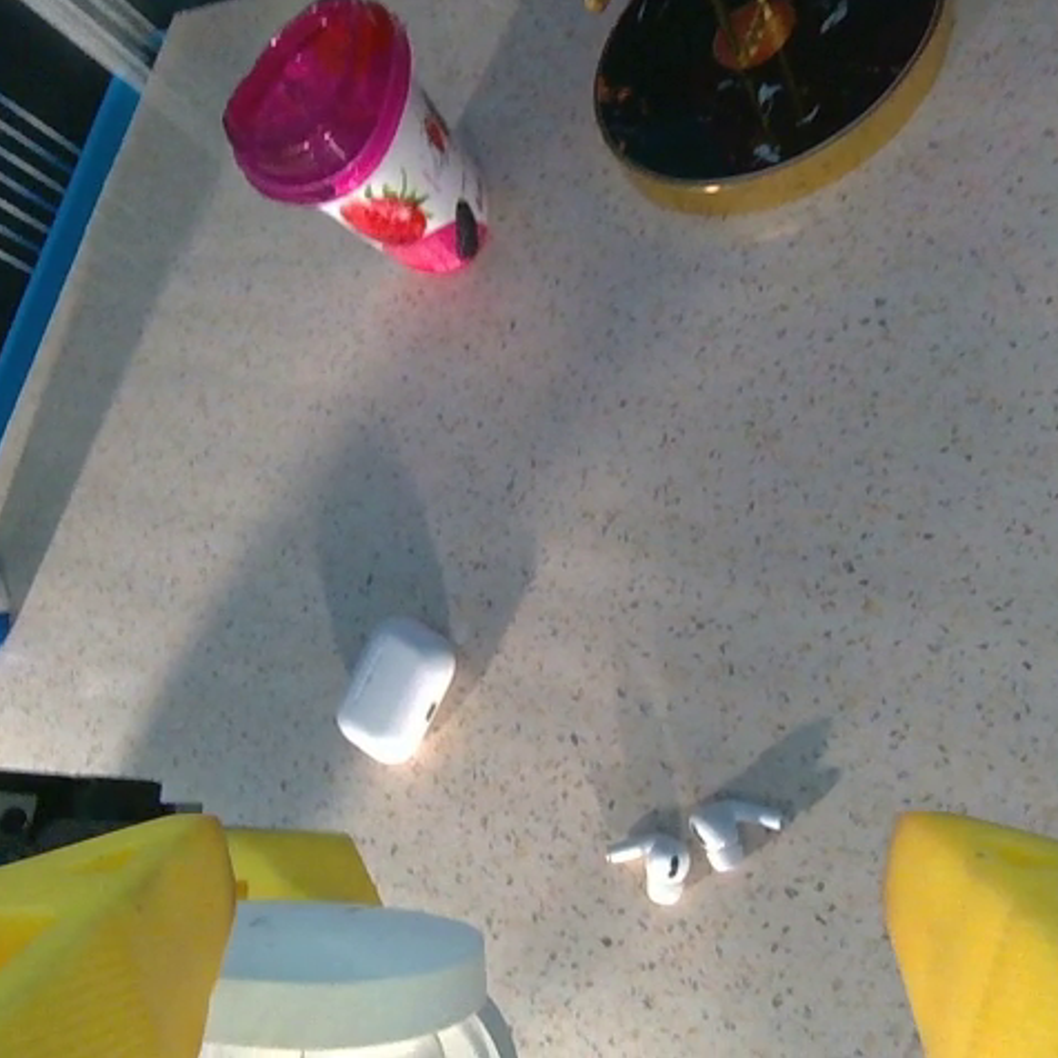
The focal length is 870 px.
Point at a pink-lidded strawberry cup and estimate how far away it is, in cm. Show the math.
Position in the image: (365, 161)
Edges: (264, 195), (436, 110)
Apparent size = √((436 − 264)² + (195 − 110)²) = 192 px
Physical size ≈ 8.7 cm
Distance = focal length × physical size / apparent size = 870 × 8.7 / 192 = 39.4 cm
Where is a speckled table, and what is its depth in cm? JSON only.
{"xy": [985, 505], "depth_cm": 29.5}
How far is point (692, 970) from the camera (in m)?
0.298
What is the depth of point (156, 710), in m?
0.471
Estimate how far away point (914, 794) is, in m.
0.281
